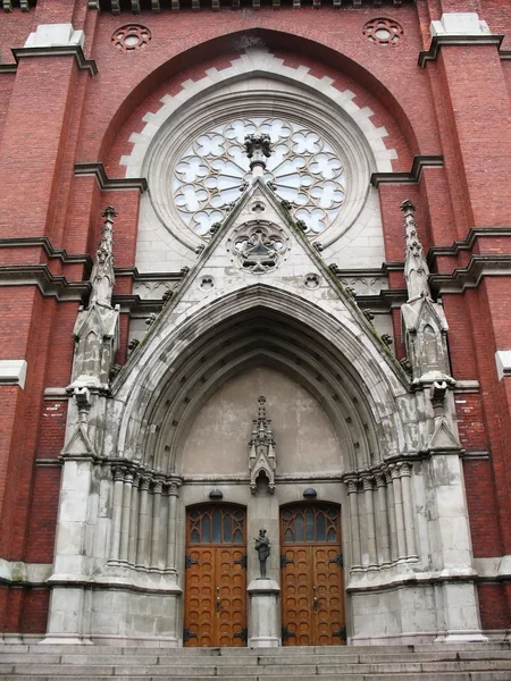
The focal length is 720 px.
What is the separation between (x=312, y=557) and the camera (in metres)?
13.1

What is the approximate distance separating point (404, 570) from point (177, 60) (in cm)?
1232

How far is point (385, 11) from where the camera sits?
17438 mm

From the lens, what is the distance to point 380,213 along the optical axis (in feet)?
50.5

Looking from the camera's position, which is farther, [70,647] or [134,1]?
[134,1]

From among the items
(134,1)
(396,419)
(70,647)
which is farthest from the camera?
(134,1)

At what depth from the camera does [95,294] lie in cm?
1310

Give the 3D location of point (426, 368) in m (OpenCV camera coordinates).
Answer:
(2.90, 0.47, 12.24)

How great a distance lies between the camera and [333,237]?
15367 mm

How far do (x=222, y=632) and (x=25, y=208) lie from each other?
8.64m

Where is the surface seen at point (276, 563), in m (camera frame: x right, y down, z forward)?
(0.37, 3.97, 12.87)

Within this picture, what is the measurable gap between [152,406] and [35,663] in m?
4.67

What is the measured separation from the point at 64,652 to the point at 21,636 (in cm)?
139

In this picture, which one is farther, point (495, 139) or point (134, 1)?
point (134, 1)

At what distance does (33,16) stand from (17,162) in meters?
5.41

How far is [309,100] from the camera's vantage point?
17172mm

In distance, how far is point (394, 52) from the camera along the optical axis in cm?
1680

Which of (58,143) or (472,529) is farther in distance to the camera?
(58,143)

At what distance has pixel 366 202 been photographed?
51.7ft

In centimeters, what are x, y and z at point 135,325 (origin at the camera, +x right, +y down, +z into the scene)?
(-236, -30, 1426)

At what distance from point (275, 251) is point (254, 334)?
65.9 inches

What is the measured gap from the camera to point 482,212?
1353 centimetres

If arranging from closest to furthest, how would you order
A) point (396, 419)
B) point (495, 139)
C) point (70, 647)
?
point (70, 647) → point (396, 419) → point (495, 139)
